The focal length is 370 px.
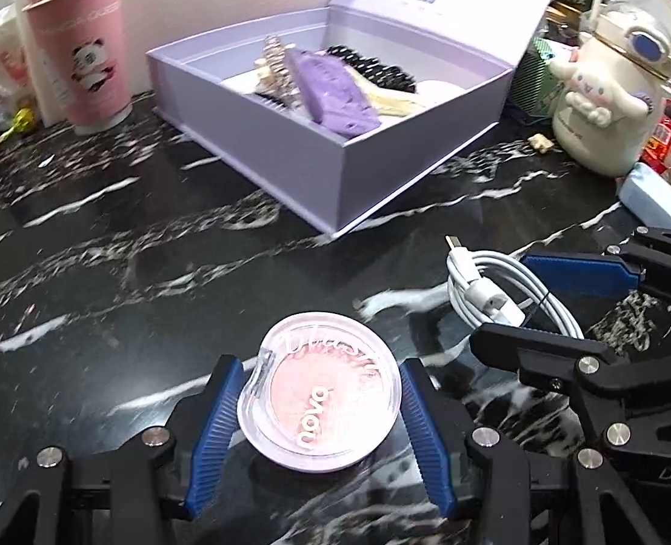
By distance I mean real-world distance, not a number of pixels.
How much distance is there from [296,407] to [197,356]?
6.3 centimetres

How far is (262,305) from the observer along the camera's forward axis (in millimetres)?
172

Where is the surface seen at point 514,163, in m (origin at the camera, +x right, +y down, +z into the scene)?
(0.147, -0.087, 0.268)

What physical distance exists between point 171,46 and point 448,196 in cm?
25.4

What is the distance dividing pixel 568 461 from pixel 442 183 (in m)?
0.20

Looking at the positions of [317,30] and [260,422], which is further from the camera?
[317,30]

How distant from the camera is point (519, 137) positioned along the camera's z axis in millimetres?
300

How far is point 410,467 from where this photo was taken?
5.14 inches

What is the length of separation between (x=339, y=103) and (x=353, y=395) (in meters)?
0.20

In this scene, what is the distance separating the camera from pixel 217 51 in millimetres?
286

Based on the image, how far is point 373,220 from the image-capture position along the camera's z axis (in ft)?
0.70

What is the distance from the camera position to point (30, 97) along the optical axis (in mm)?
256

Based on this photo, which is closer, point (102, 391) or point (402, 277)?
point (102, 391)

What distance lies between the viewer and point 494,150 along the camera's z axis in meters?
0.28

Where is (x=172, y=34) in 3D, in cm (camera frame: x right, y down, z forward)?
(-15.4, -22.9, 27.9)

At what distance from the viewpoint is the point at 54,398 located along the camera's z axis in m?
0.13

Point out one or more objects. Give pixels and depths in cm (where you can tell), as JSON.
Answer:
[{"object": "cartoon-dog bottle", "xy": [615, 94]}, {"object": "black marble table", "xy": [88, 246], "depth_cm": 18.4}]

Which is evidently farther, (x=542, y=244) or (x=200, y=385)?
(x=542, y=244)
